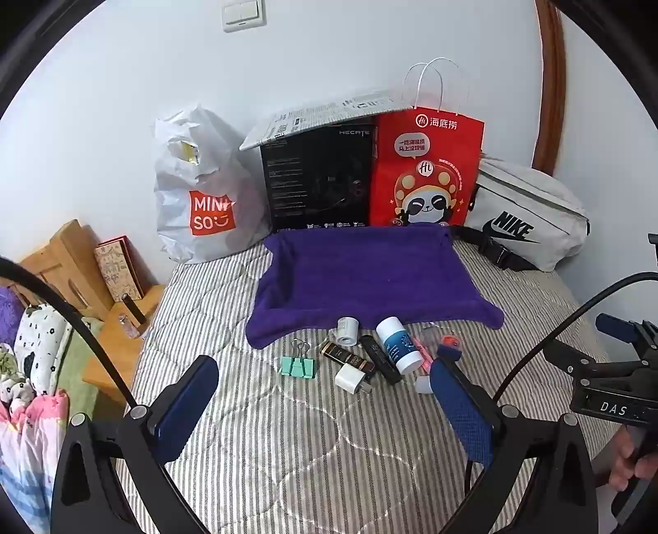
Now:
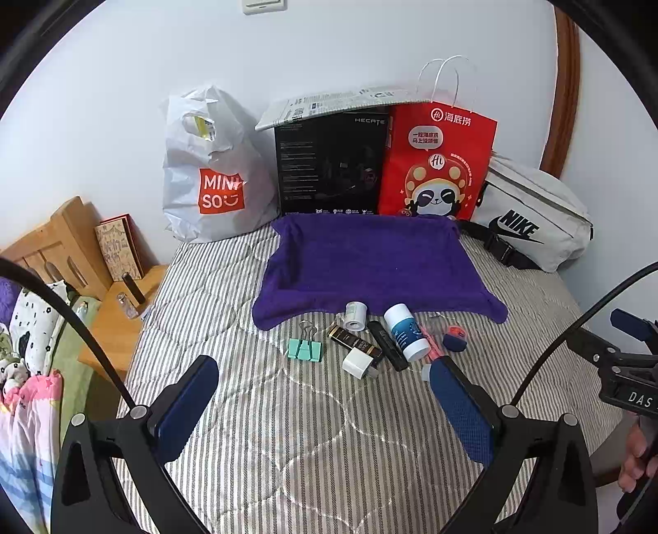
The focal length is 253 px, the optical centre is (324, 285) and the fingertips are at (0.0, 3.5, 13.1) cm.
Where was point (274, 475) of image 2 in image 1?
[271, 489]
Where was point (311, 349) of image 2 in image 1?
[304, 366]
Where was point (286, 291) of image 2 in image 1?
[278, 309]
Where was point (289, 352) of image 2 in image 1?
[282, 370]
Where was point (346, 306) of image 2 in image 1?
[338, 322]
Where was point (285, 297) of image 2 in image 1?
[278, 315]
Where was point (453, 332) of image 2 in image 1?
[447, 342]
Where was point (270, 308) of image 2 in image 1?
[263, 327]
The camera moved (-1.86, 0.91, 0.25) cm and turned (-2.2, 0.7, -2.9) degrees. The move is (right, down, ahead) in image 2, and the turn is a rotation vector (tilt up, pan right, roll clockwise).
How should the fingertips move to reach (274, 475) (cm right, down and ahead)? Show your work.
In image 1: (271, 489)
Lens distortion: too large to triangulate
Depth ≈ 21.2 cm
Right of the camera ≈ -5.4 cm
Down from the camera ≈ 20.5 cm
Offset = (right, down, depth) - fingertips = (-5.4, 20.5, 21.2) - (0.0, 3.5, 13.1) = (-5.4, 17.0, 8.1) cm
Between the fingers? no
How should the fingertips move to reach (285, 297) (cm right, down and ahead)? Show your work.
In image 1: (278, 315)
Lens distortion: too large to triangulate
Depth ≈ 34.3 cm
Right of the camera = (x - centre x) · depth / focal length = (285 - 324) · 34.3 / 253 = -5.3 cm
Down from the camera = (y - centre y) · depth / focal length = (297 - 285) · 34.3 / 253 = 1.6 cm
Offset = (right, down, depth) - fingertips = (-5.3, 1.6, 34.3) - (0.0, 3.5, 13.1) = (-5.3, -1.9, 21.2) cm
Between the fingers? no
